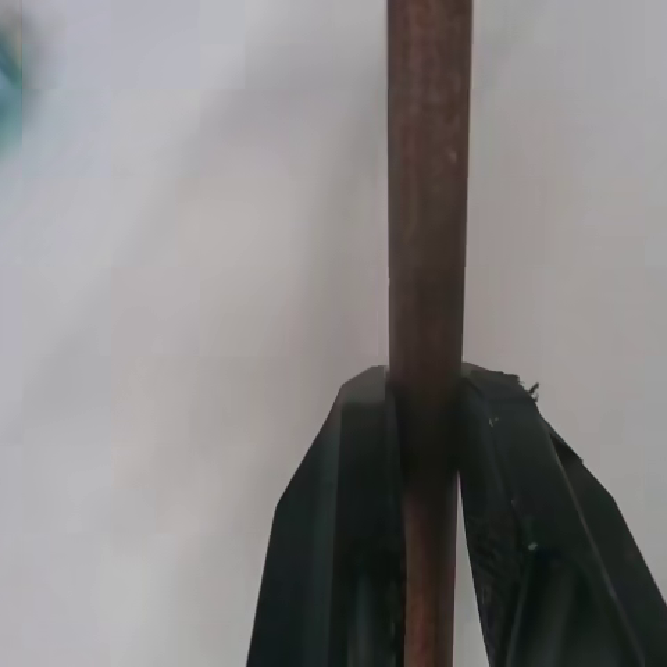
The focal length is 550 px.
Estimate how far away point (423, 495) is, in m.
0.088
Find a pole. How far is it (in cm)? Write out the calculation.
Position in the image: (427, 209)
Edge pixels: (389, 333), (462, 333)
Apparent size = 462 - 389 = 73 px
True size: about 1.1 cm
Distance from the camera = focal length * true size / apparent size = 550 * 1.1 / 73 = 8.3 cm
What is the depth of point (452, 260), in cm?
8.1
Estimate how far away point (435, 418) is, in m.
0.085
